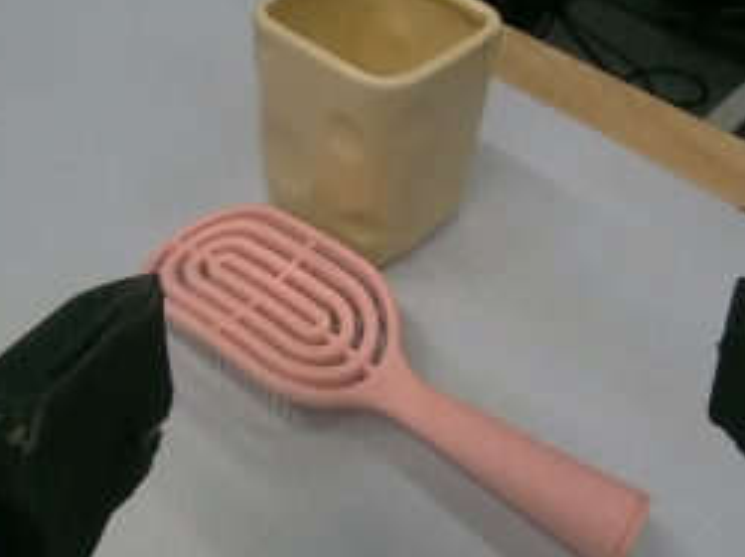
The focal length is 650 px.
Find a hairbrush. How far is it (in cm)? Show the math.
Location: (341, 349)
Edges: (173, 242), (641, 522)
Apparent size = sqrt((641 - 173)^2 + (522 - 242)^2) = 545 px
Real size ≈ 21.4 cm
Distance = focal length * real size / apparent size = 650 * 21.4 / 545 = 25.5 cm
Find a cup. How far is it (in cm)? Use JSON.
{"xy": [376, 102], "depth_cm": 23.7}
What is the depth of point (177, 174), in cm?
35.5
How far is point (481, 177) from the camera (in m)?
0.369
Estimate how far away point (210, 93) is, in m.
0.403
